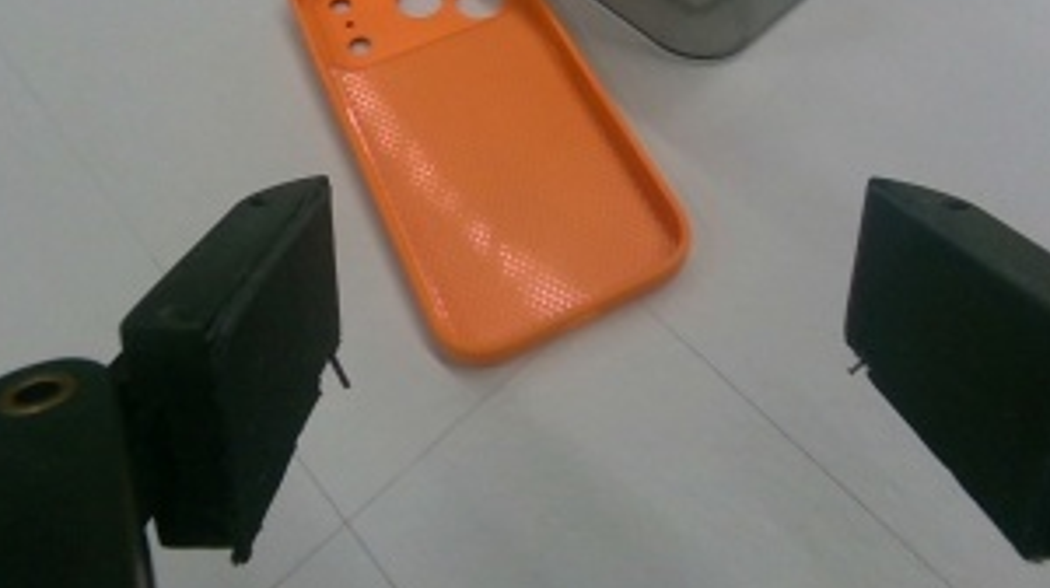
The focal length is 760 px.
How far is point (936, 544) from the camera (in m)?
0.175
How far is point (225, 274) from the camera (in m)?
0.074
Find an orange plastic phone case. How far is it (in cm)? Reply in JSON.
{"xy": [533, 215], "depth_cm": 22.1}
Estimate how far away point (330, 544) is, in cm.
18.0
